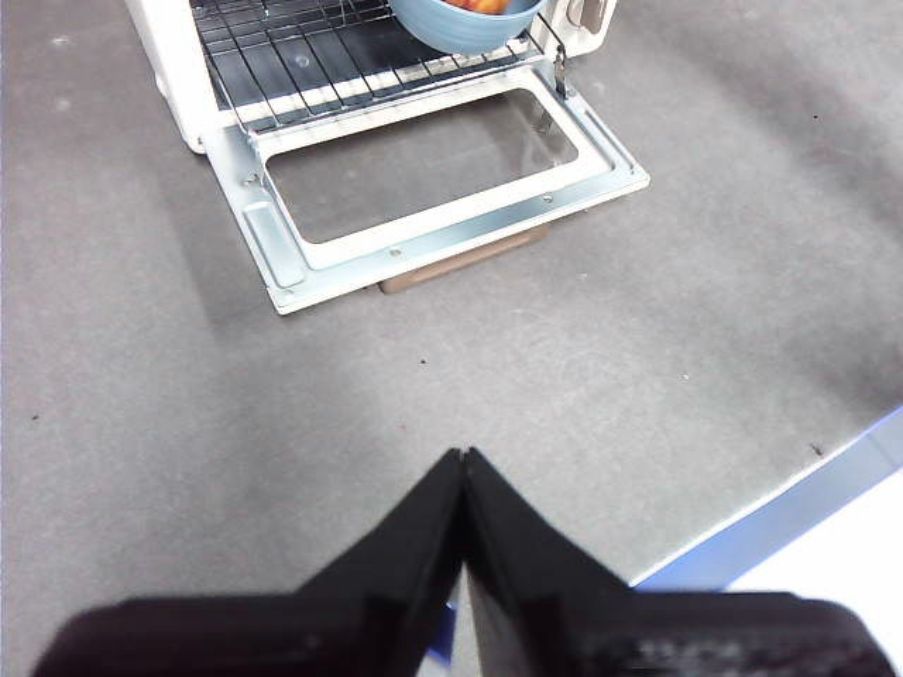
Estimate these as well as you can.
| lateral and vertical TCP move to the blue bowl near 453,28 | 0 inches left / 5 inches up |
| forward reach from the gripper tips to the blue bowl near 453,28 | 15 inches |
